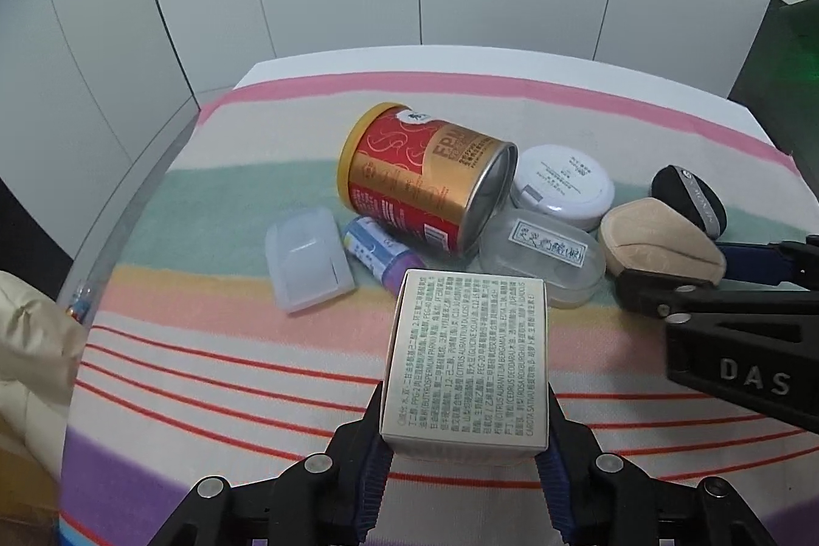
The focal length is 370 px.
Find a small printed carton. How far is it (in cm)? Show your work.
Pixel: (467, 368)
Opposite edges: (388, 361), (546, 368)
Size in the image = √((546 - 388)² + (368 - 361)²) = 158 px
Actual size ≈ 4.2 cm
Depth = focal length · actual size / size in the image = 370 · 4.2 / 158 = 9.8 cm
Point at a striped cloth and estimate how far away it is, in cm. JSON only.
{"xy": [220, 374], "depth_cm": 14.2}
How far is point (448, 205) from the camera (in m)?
0.135
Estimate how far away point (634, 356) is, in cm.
15.3
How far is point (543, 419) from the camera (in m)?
0.089
